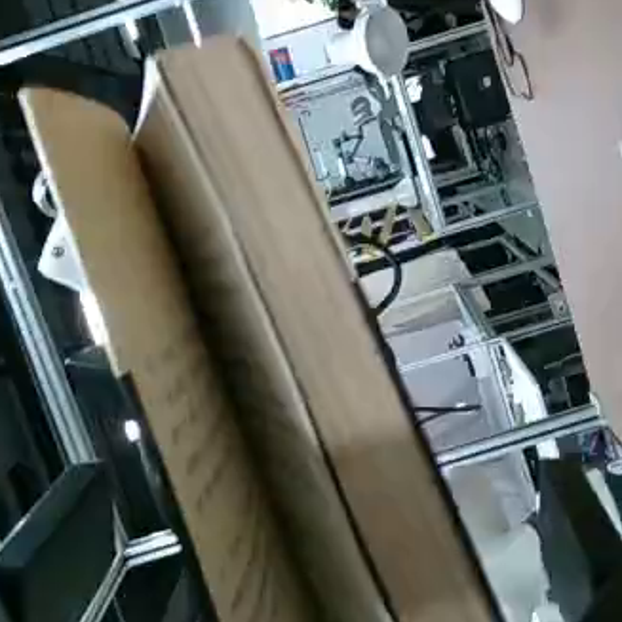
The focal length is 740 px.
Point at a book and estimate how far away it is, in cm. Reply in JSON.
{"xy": [324, 529], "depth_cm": 13.5}
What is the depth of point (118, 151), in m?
0.160
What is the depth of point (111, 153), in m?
0.156
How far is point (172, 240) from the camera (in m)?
0.160
